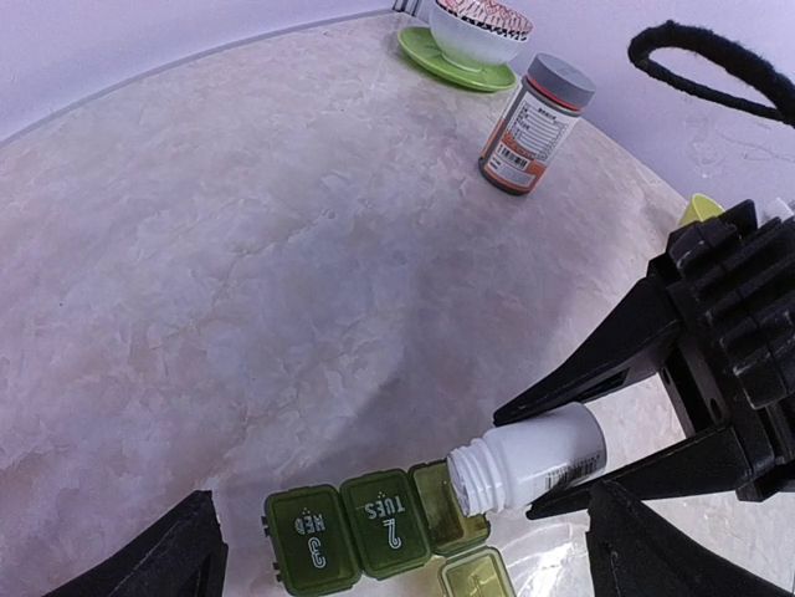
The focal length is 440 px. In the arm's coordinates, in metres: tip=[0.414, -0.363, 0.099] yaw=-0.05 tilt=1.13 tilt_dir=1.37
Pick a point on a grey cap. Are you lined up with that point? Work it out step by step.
Grey cap: pixel (564, 81)
Going straight down, the gripper lands at: (351, 542)
Error right in the image ≈ 0.114 m
Error up in the image ≈ 0.261 m
Image right, in the arm's axes = (cos(yaw), sin(yaw)) = (cos(-0.05), sin(-0.05)) = (0.999, -0.050)
Image up, in the arm's axes = (-sin(yaw), cos(yaw)) = (0.050, 0.999)
Move = error right × image right + error up × image up = 0.114 × (0.999, -0.050) + 0.261 × (0.050, 0.999) = (0.127, 0.255) m
New position = tip + move = (0.414, -0.363) + (0.127, 0.255) = (0.541, -0.108) m
Distance to move = √(0.127² + 0.255²) = 0.285 m
Lined up (within 0.02 m)? 0.285 ≥ 0.02, so no
